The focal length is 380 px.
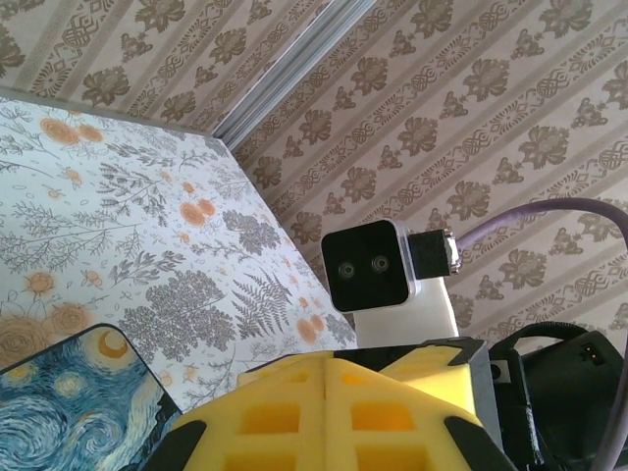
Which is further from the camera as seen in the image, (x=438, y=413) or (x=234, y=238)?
(x=234, y=238)

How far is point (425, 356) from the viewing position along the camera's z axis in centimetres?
12.8

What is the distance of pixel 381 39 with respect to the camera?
2.193 feet

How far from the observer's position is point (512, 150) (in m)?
0.606

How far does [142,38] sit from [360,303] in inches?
19.44

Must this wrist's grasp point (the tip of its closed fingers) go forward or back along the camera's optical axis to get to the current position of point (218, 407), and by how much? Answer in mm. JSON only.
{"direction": "back", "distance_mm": 25}

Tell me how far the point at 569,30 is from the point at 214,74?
554mm

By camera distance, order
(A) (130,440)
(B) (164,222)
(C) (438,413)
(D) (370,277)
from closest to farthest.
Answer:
(C) (438,413) < (D) (370,277) < (A) (130,440) < (B) (164,222)

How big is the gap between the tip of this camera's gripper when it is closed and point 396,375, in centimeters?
2.5

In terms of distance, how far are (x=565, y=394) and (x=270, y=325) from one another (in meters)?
0.381

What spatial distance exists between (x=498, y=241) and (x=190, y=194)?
0.495 m

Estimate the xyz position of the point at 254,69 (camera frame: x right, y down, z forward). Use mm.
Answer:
(-115, -304, 694)

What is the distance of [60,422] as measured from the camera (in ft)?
0.669

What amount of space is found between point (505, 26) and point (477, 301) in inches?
17.45

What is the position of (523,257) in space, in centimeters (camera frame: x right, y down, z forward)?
(33.4, 3.5, 61.5)

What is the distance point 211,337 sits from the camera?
16.79 inches

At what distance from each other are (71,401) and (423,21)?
2.293 ft

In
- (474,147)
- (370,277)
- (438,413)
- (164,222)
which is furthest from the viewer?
(474,147)

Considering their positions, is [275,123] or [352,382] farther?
[275,123]

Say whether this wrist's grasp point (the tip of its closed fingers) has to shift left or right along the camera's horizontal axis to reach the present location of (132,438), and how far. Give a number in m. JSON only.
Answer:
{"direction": "left", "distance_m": 0.113}

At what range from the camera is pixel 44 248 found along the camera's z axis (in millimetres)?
339

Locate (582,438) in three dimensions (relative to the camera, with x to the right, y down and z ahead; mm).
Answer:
(130, 99, 186)

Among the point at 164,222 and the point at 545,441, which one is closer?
the point at 545,441

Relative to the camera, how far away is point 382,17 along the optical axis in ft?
2.177

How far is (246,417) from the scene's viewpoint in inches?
2.72

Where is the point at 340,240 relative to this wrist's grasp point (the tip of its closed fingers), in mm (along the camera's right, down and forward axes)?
(10, -32, 101)

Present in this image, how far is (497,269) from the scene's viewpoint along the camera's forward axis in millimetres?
632
